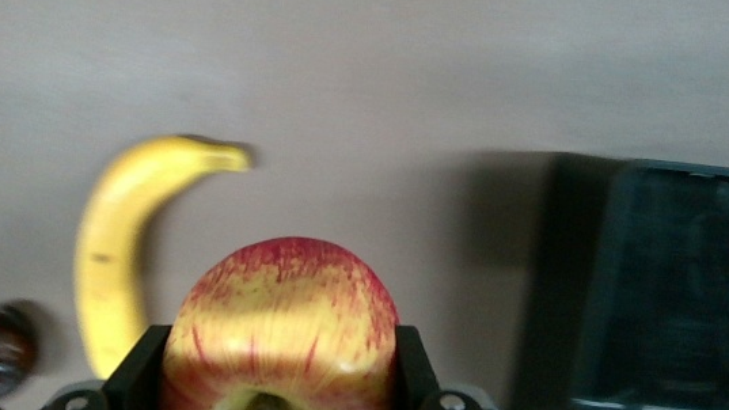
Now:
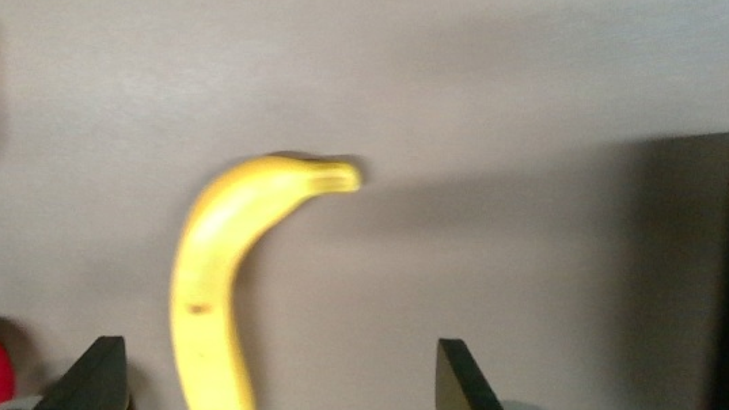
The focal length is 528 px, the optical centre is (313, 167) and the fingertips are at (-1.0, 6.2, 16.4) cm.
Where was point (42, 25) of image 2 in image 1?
out of view
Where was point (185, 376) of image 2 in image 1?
[85, 316]
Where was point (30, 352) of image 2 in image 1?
out of view
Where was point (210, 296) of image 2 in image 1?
[112, 248]
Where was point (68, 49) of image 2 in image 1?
[10, 28]
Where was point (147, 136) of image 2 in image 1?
[73, 110]
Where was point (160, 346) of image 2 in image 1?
[68, 293]
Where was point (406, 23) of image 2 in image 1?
[298, 40]
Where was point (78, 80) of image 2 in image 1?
[16, 56]
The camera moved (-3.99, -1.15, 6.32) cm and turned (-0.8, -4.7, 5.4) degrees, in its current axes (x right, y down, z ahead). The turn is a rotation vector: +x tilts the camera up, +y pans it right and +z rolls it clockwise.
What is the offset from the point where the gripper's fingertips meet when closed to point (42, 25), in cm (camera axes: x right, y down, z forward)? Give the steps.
Match in image 1: out of view, so can't triangulate
Depth by eye ≈ 30.0 cm
Right of the camera ≈ -15.6 cm
Down from the camera ≈ -8.2 cm
Offset = (right, down, depth) - fingertips = (-15.6, -8.2, 30.0) - (-1.0, 6.2, 16.4) = (-14.6, -14.4, 13.6) cm
Would the fingertips close on that exact spot? no
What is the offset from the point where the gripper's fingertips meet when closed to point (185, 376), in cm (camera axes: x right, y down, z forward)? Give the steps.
Match in image 1: (85, 316)
Lens distortion: small
With the camera's turn undone = (85, 316) rotated by (0.8, 4.7, -5.4) degrees = (149, 322)
Disparity in y = 322 - 376 = -54 px
Pixels from centre = 322 - 167 = 155 px
Depth = (focal length * move down - pixels from centre * move ahead) / disparity = (528 * (-1.15) - 155 * 6.32) / (-54) = (-607.2 - 979.6) / (-54) = -1586.8 / (-54) = 29.4 cm
Right of the camera = (x - centre x) * depth / focal length = (185 - 313) * 29.4 / 528 = -7.1 cm
Down from the camera = (y - centre y) * depth / focal length = (376 - 167) * 29.4 / 528 = 11.6 cm
Offset = (right, down, depth) - fingertips = (-7.1, 11.6, 29.4) - (-1.0, 6.2, 16.4) = (-6.1, 5.4, 13.0) cm
Would the fingertips close on that exact spot? no
